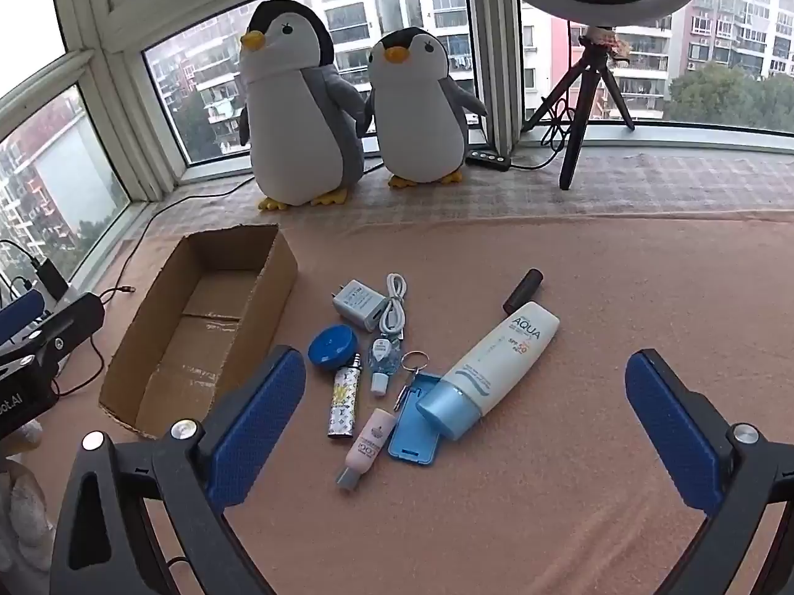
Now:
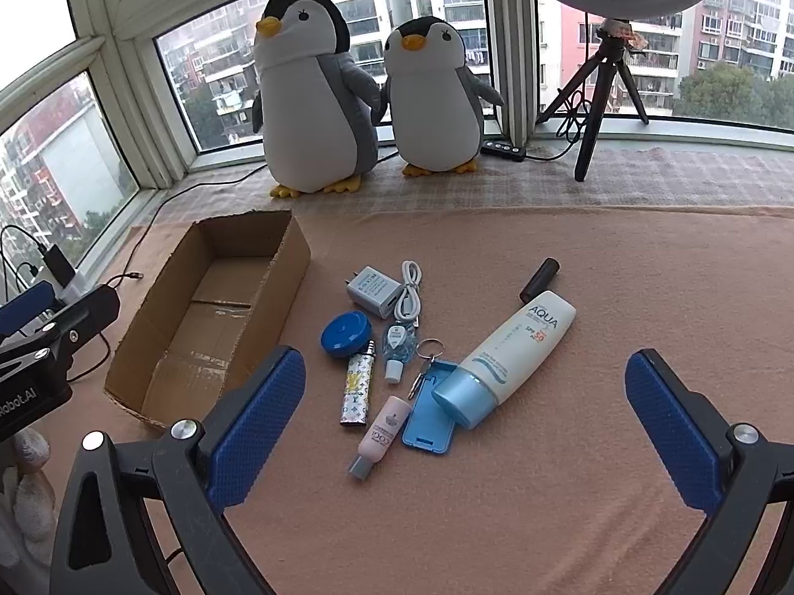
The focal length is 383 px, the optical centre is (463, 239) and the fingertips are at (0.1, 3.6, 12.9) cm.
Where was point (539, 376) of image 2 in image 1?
[522, 387]
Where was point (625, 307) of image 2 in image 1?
[610, 316]
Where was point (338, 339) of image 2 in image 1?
[325, 352]
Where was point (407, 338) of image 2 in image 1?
[392, 351]
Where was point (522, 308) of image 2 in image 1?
[505, 320]
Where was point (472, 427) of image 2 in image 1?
[456, 438]
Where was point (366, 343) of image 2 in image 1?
[352, 356]
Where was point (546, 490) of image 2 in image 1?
[532, 499]
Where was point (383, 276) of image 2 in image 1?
[368, 289]
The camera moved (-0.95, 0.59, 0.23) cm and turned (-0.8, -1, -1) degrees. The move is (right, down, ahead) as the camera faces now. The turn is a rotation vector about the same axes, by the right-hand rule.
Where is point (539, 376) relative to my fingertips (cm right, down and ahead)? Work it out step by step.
In image 1: (522, 387)
Lens distortion: small
Corrected for the turn = (522, 387) rotated by (0.8, 1, 1) degrees = (526, 382)
Disparity in x = 526 - 539 = -13 px
Pixels from centre = 526 - 463 = 63 px
Depth = (focal length * move right - pixels from centre * move ahead) / disparity = (383 * (-0.95) - 63 * 0.23) / (-13) = (-363.85 - 14.49) / (-13) = -378.34 / (-13) = 29.1 cm
Right of the camera ≈ 6.1 cm
Down from the camera ≈ 11.1 cm
Offset = (right, down, depth) - fingertips = (6.1, 11.1, 29.1) - (0.1, 3.6, 12.9) = (6.0, 7.5, 16.2) cm
Would closing now pinch that exact spot? no
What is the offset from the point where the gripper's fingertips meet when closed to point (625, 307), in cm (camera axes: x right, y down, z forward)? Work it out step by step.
In image 1: (610, 316)
Lens distortion: small
Corrected for the turn = (610, 316) rotated by (0.8, 1, 1) degrees = (616, 314)
Disparity in x = 616 - 625 = -9 px, too small to triangulate
Depth ≈ 33.4 cm
Right of the camera ≈ 15.3 cm
Down from the camera ≈ 6.4 cm
Offset = (right, down, depth) - fingertips = (15.3, 6.4, 33.4) - (0.1, 3.6, 12.9) = (15.2, 2.8, 20.5) cm
Would closing now pinch that exact spot? no
